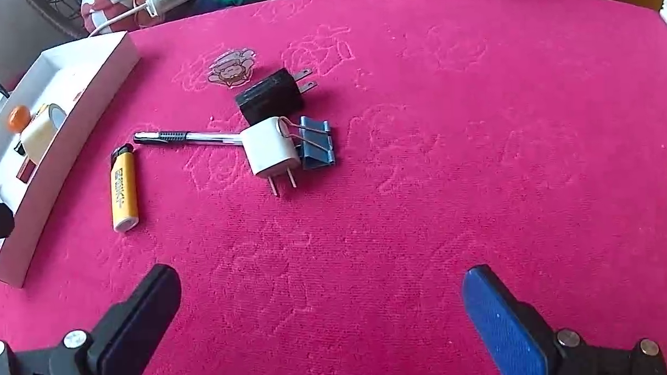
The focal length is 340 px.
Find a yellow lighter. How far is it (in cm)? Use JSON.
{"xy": [124, 206], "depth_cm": 22.3}
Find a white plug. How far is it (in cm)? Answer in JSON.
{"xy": [270, 151], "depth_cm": 19.8}
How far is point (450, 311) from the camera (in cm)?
15.3
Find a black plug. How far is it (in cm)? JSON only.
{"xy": [276, 94], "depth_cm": 22.5}
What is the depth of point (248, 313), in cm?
17.7
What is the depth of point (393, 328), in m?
0.156
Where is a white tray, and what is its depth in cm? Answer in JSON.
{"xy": [78, 77], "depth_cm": 37.8}
